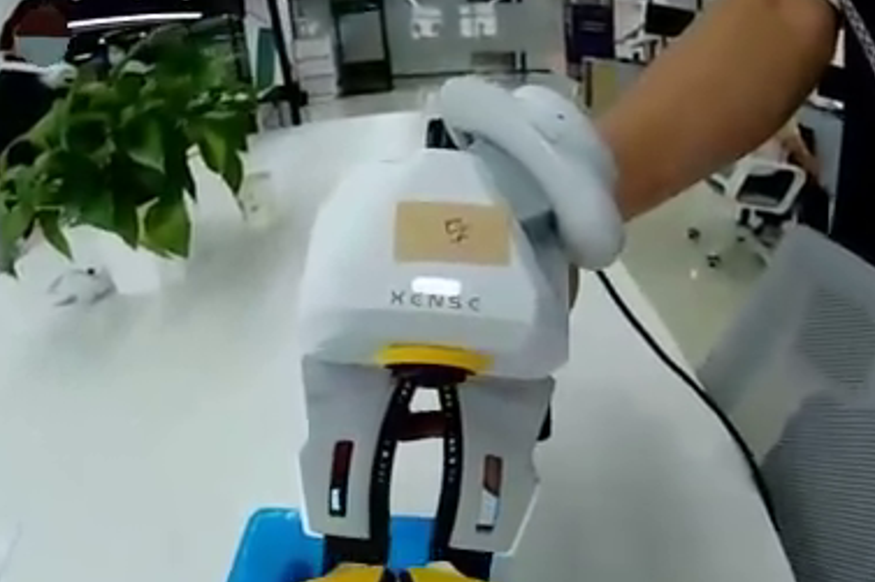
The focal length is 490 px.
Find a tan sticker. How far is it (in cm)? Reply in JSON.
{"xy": [432, 230], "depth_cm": 11.0}
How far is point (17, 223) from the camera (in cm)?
42.4
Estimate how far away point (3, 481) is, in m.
0.346
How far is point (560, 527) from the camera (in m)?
0.279
